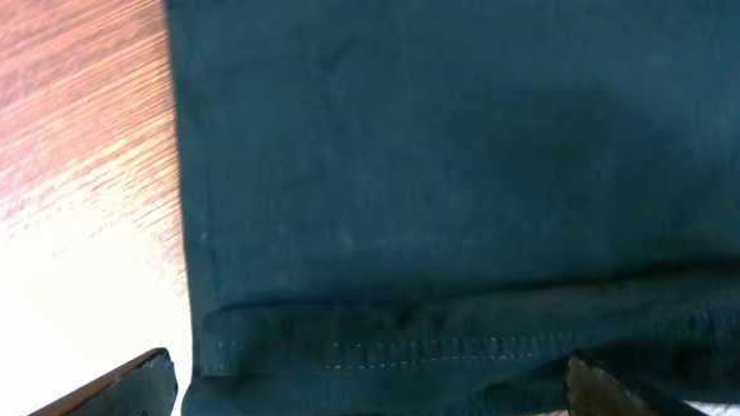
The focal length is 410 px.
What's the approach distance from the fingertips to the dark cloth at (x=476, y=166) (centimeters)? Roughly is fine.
9 cm
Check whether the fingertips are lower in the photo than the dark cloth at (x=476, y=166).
yes
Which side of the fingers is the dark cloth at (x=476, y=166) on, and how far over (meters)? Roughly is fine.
0.04 m to the right
